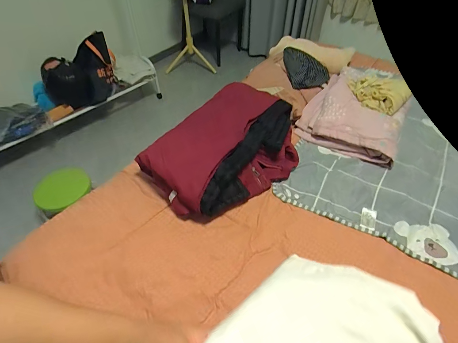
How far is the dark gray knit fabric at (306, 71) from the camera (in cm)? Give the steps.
Edges: (285, 69), (327, 69)
True size ≈ 17.7 cm
Size in pixels = 327 - 285 = 42 px
Focal length ≈ 280 px
Depth = focal length × true size / size in pixels = 280 × 17.7 / 42 = 118.0 cm
